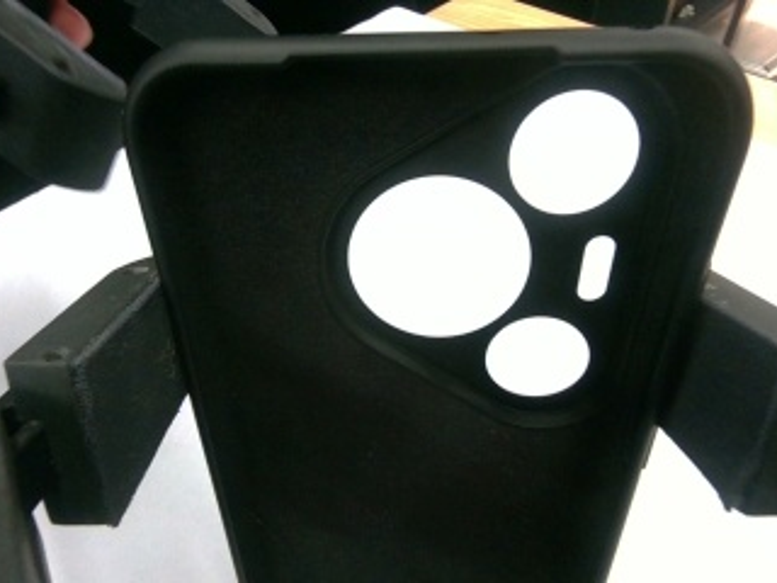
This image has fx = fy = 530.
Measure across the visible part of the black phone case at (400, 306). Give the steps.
Real size ~ 7.4 cm
Edge pixels: (170, 309), (694, 303)
Apparent size = sqrt((694 - 170)**2 + (309 - 303)**2) = 524 px
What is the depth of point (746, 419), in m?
0.06
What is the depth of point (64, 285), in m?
0.35
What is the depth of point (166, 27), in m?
0.15
